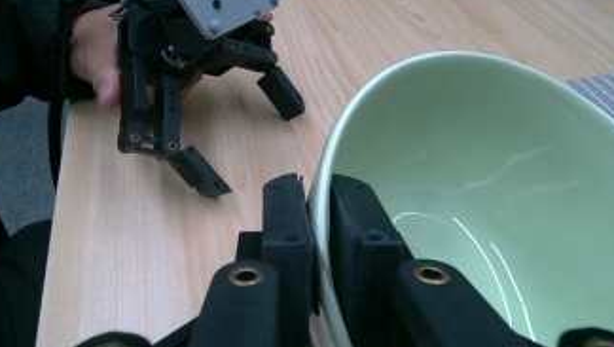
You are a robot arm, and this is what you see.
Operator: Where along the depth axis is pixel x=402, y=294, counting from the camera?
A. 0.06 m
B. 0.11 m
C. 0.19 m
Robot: A. 0.06 m
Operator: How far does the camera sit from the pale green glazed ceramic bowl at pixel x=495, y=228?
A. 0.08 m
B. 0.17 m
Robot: B. 0.17 m
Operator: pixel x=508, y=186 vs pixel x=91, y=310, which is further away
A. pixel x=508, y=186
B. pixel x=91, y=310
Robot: B. pixel x=91, y=310
